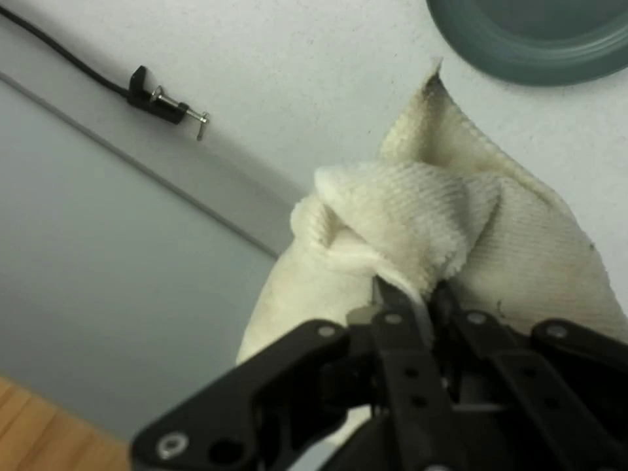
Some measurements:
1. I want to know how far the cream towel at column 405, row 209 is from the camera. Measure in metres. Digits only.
0.145
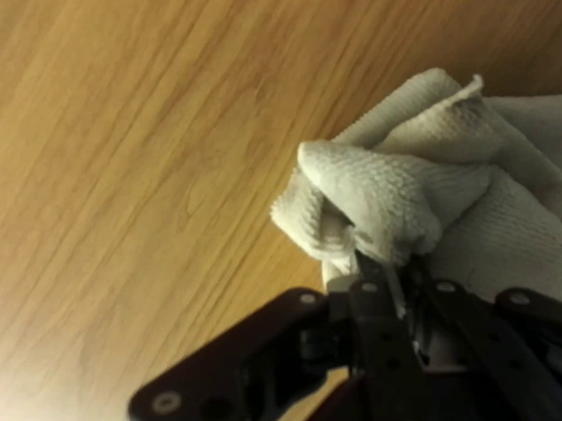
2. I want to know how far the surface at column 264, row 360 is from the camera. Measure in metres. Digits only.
0.101
